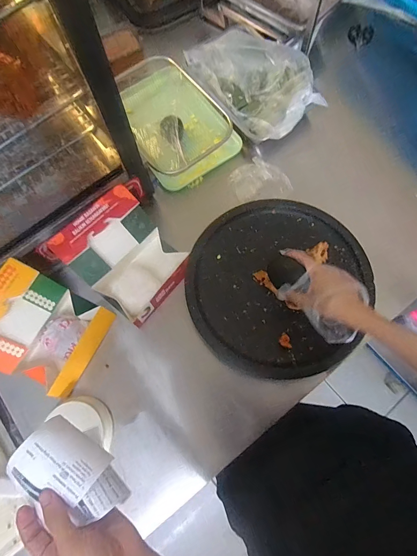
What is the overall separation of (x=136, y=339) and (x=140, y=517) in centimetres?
29.4

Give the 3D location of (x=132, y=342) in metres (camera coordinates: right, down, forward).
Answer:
(-0.155, 0.131, 0.634)

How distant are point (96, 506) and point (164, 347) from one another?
0.369m

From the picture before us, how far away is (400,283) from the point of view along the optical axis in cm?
120.8

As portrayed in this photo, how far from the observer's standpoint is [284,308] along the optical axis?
587 mm

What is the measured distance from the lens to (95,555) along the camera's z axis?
0.277 m

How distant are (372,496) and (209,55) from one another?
915 mm

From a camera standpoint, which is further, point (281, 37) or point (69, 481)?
point (281, 37)

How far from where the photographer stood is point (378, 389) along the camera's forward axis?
126.6cm

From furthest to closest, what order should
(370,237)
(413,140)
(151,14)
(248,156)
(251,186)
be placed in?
(370,237)
(413,140)
(151,14)
(248,156)
(251,186)

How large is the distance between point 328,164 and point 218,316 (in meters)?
0.924

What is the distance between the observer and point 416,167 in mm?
1025

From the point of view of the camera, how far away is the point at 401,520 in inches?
17.06

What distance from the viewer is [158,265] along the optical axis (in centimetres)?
63.9

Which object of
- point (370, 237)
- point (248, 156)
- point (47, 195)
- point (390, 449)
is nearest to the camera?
point (390, 449)

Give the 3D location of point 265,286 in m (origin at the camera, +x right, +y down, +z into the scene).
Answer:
(0.109, 0.017, 0.601)

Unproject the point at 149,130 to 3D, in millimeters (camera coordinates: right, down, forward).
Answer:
(-130, -328, 694)

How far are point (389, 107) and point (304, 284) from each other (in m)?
0.834

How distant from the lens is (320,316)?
19.46 inches

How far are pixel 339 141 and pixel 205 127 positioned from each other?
2.089ft

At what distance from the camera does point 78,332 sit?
1.899 ft

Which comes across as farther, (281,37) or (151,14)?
(151,14)

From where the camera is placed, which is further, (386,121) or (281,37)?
(386,121)
